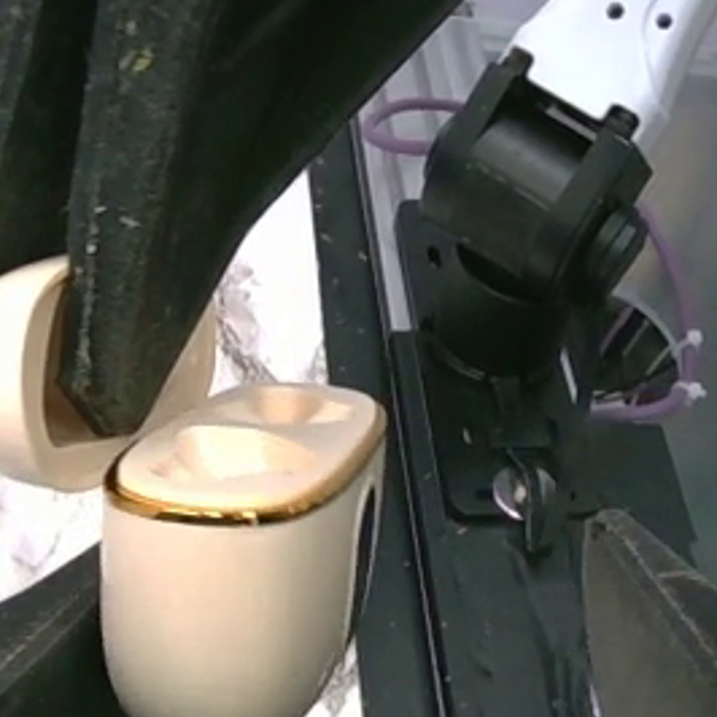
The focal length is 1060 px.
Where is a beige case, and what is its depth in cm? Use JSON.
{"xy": [238, 513], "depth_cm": 9.2}
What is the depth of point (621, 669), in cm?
12.7
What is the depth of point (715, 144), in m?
0.68
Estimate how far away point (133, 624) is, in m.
0.10
